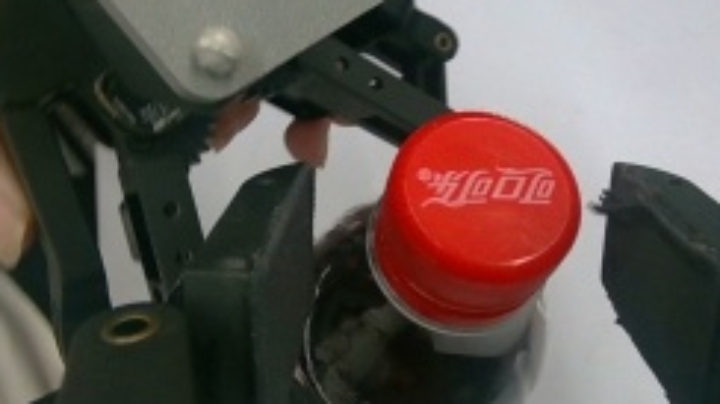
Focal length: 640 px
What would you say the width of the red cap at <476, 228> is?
3.0 cm.
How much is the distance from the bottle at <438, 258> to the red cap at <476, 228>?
0.8 cm.
